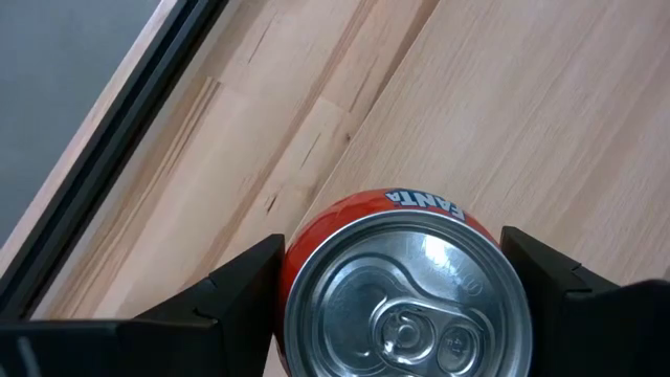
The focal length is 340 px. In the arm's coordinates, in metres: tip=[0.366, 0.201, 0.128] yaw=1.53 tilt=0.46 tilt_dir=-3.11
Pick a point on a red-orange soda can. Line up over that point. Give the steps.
Red-orange soda can: pixel (403, 293)
Going straight down, the gripper lands at: (368, 250)
Offset right in the image ≈ 0.005 m
Offset up in the image ≈ -0.006 m
Image right, in the arm's axes = (cos(yaw), sin(yaw)) = (cos(1.53), sin(1.53)) = (0.041, 0.999)
Image up, in the arm's axes = (-sin(yaw), cos(yaw)) = (-0.999, 0.041)
Move = offset right * image right + offset up * image up = 0.005 * (0.041, 0.999) + (-0.006) * (-0.999, 0.041) = (0.006, 0.005) m
Goal = tip + move = (0.366, 0.201) + (0.006, 0.005) = (0.372, 0.206) m
Length of the move = sqrt(0.006^2 + 0.005^2) = 0.008 m
Already lined up (within 0.02 m)? 0.008 < 0.02, so yes
